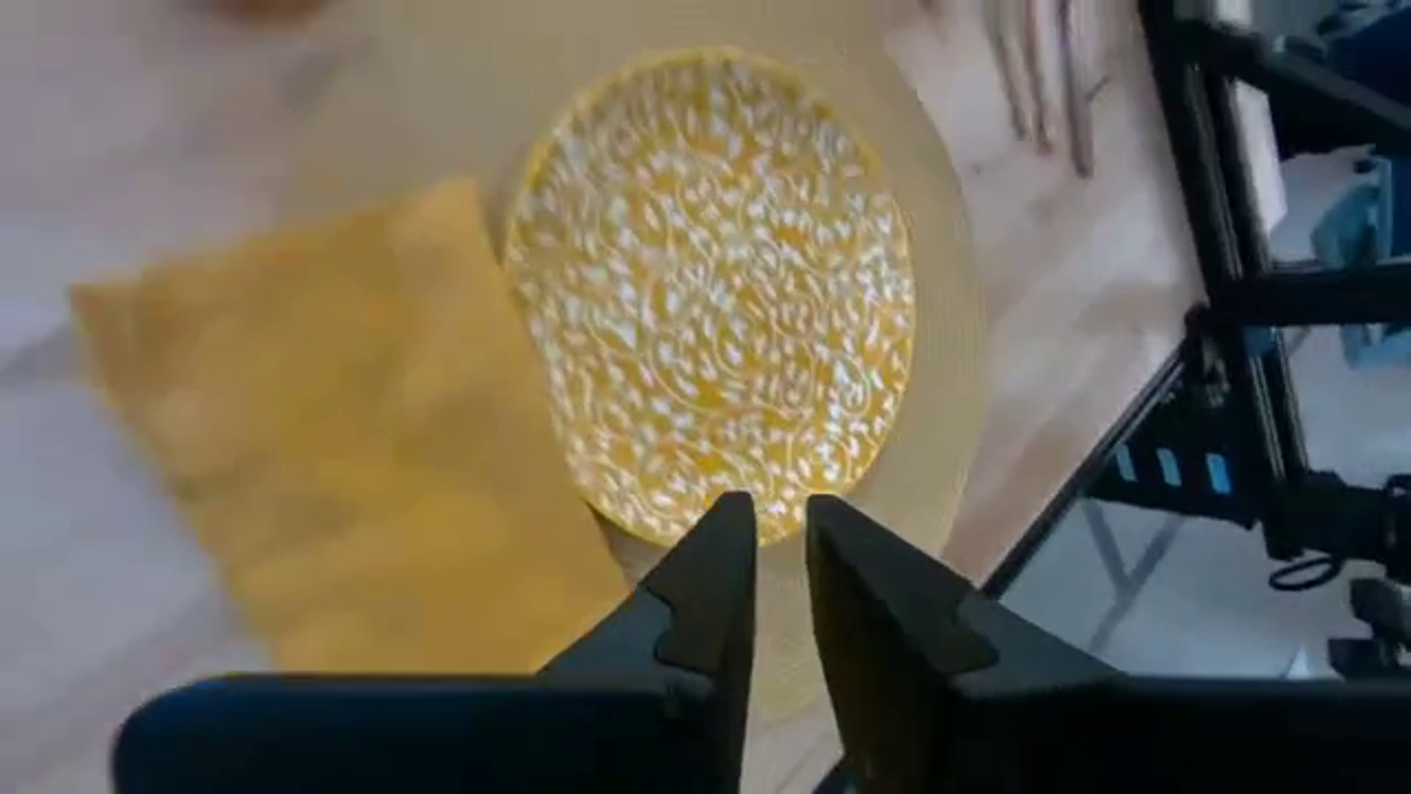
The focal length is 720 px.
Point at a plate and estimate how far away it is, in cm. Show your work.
Location: (708, 250)
Edges: (649, 57), (792, 532)
Span in the image = √((792 − 649)² + (532 − 57)²) = 496 px
True span ≈ 21.9 cm
Distance = focal length × true span ÷ span in the image = 720 × 21.9 ÷ 496 = 31.8 cm
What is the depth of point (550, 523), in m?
0.285
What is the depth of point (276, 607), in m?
0.236
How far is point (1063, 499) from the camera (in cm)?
49.4
